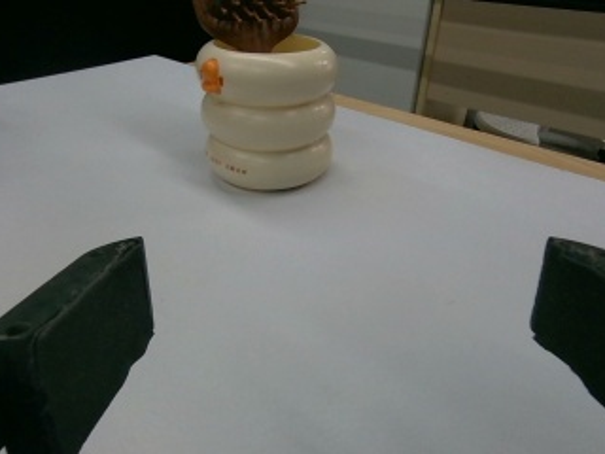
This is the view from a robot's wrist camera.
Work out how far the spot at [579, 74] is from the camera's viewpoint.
117.4 centimetres
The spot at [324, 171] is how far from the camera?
32.4 centimetres
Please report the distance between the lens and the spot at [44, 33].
92.2 centimetres
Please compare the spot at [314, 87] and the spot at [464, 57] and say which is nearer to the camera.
the spot at [314, 87]
